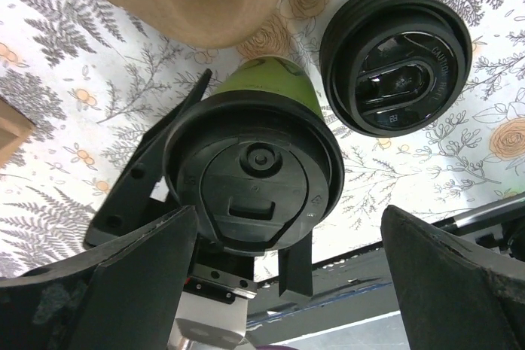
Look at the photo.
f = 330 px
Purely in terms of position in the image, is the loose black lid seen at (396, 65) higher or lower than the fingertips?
In the image, the loose black lid seen at (396, 65) appears higher than the fingertips.
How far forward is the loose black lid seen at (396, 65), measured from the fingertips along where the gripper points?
Roughly 83 mm ahead of the tips.
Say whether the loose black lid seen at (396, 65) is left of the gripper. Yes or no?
no
